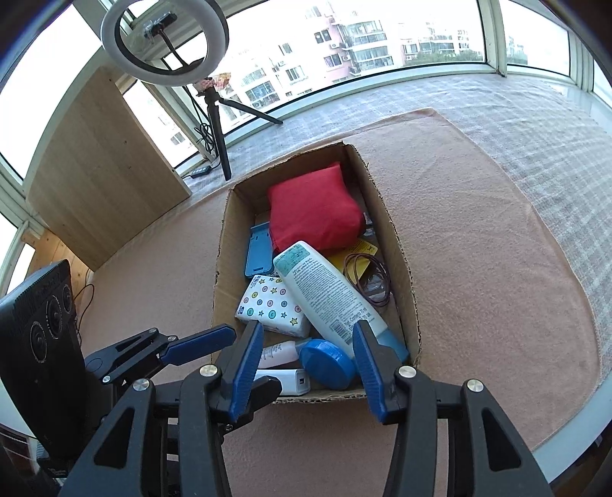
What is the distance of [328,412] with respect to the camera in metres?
0.183

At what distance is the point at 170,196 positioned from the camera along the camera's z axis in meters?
0.457

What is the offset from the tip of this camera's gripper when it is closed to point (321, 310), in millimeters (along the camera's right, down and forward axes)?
(10, -1, 52)

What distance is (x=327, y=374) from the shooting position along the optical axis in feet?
0.547

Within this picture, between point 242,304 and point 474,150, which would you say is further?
point 474,150

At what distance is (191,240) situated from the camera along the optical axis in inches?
14.93

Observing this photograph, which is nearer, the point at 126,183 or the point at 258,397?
the point at 258,397

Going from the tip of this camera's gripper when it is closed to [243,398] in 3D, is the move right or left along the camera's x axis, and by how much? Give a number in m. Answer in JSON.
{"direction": "left", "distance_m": 0.024}

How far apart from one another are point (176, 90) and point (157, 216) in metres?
0.306

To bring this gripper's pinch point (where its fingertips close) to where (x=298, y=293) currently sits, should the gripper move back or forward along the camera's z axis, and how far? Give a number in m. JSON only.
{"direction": "forward", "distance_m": 0.064}

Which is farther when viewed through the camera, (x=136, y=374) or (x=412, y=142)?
(x=412, y=142)

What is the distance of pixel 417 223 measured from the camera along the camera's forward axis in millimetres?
238

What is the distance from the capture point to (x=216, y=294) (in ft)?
0.700

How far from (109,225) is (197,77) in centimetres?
46.0

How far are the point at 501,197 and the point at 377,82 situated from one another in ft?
1.375

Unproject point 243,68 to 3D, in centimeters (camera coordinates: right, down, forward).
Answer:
(-14.9, -46.2, 39.3)

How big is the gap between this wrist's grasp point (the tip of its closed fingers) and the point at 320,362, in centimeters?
5.4

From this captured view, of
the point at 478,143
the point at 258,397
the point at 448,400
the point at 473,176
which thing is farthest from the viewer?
the point at 478,143

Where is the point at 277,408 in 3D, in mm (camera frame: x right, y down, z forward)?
(-29, 141, 199)

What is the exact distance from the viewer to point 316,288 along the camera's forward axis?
0.618ft

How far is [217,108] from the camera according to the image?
0.358 meters

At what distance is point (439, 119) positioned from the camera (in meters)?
0.301

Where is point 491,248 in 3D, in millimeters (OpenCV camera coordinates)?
(192, -17, 191)

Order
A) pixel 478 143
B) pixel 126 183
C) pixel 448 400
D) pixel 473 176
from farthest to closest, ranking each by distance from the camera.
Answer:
pixel 126 183 > pixel 478 143 > pixel 473 176 > pixel 448 400

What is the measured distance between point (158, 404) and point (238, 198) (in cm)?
27.6

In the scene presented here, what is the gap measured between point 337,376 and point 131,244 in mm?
618

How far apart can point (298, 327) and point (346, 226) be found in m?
0.098
